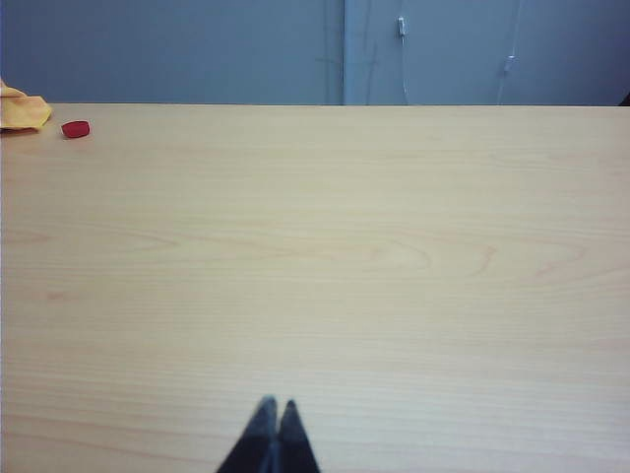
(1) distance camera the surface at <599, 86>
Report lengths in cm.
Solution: 172.6 centimetres
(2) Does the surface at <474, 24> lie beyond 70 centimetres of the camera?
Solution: yes
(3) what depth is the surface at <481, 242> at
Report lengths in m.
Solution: 0.375 metres
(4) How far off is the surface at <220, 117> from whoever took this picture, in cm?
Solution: 64.9 centimetres
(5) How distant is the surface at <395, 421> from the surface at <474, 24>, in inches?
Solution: 68.5 inches
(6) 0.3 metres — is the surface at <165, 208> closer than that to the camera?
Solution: no
